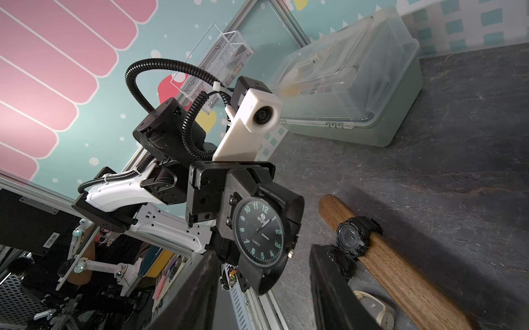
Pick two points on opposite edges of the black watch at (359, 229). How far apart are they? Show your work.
True size ~ 7.0 cm
Edges: (342, 251), (369, 218)
Size in pixels = sqrt((369 - 342)**2 + (251 - 218)**2) = 43 px
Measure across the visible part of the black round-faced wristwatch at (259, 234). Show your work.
True size ~ 5.7 cm
Edges: (232, 221), (293, 251)
Size in pixels = sqrt((293 - 232)**2 + (251 - 221)**2) = 68 px
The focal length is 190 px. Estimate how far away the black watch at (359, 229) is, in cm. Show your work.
Distance = focal length * true size / size in pixels = 190 * 7.0 / 43 = 30.9 cm
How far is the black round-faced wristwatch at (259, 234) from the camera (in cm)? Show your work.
Distance = focal length * true size / size in pixels = 190 * 5.7 / 68 = 15.9 cm
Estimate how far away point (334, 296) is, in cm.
6.5
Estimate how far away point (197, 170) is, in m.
0.177
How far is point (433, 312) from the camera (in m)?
0.213
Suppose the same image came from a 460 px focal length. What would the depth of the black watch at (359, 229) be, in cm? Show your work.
Distance = focal length * true size / size in pixels = 460 * 7.0 / 43 = 74.9 cm
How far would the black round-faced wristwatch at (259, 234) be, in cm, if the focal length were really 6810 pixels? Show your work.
Distance = focal length * true size / size in pixels = 6810 * 5.7 / 68 = 570.8 cm
